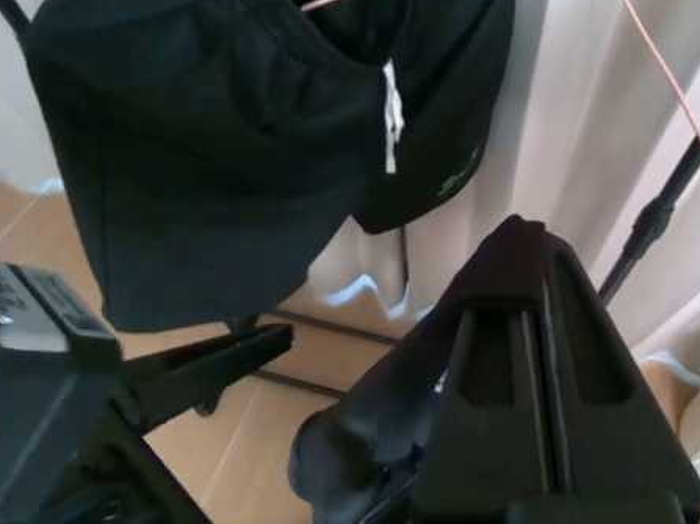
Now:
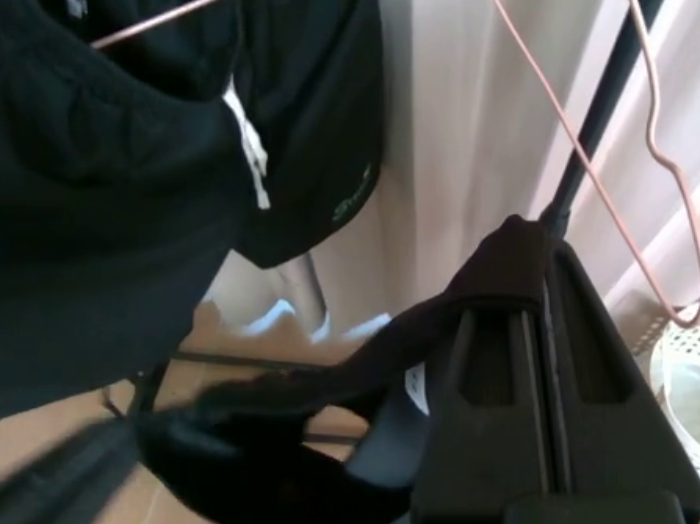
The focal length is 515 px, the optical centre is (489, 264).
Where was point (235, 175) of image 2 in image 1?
[373, 139]
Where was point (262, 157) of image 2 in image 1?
[399, 124]
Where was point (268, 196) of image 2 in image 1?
[395, 162]
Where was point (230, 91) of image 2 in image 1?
[390, 62]
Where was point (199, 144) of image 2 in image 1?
[355, 106]
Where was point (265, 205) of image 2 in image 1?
[391, 170]
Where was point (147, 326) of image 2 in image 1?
[277, 265]
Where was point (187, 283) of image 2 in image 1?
[314, 233]
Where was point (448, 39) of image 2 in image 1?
[575, 37]
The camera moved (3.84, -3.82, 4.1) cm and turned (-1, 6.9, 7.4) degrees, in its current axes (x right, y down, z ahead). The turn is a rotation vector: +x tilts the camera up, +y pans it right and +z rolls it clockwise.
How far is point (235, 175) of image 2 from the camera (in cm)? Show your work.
Match in image 1: (373, 139)
Lens distortion: small
Without the rotation = (373, 139) rotated by (1, -6.9, -7.4) degrees = (289, 145)
Parallax in x = 289 − 235 = 54 px
Pixels from centre = 289 − 489 = -200 px
Depth = (focal length × move right − pixels from centre × move ahead) / parallax = (515 × 3.84 − (-200) × 4.1) / 54 = (1977.6 − (-820)) / 54 = 2797.6 / 54 = 51.8 cm
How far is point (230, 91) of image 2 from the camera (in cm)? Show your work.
Match in image 1: (390, 62)
Lens distortion: small
Without the rotation = (390, 62) rotated by (1, -6.9, -7.4) degrees = (296, 64)
Parallax in x = 296 − 230 = 66 px
Pixels from centre = 296 − 489 = -193 px
Depth = (focal length × move right − pixels from centre × move ahead) / parallax = (515 × 3.84 − (-193) × 4.1) / 66 = (1977.6 − (-791.3)) / 66 = 2768.9 / 66 = 42.0 cm
